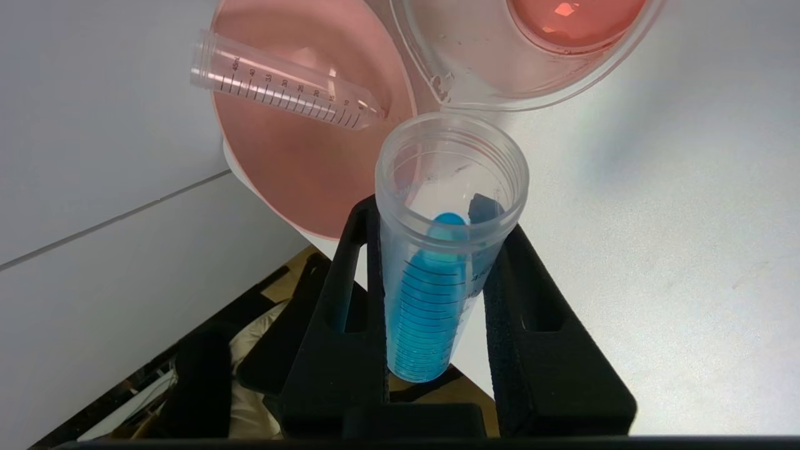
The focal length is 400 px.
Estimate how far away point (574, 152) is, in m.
0.227
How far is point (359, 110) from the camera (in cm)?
25.2
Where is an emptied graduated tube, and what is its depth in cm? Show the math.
Location: (284, 80)
Edge pixels: (194, 55), (384, 112)
Span in the image = √((384 - 194)² + (112 - 55)²) = 198 px
True span ≈ 11.3 cm
Depth = focal length · true span / span in the image = 400 · 11.3 / 198 = 22.8 cm
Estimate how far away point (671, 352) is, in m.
0.247
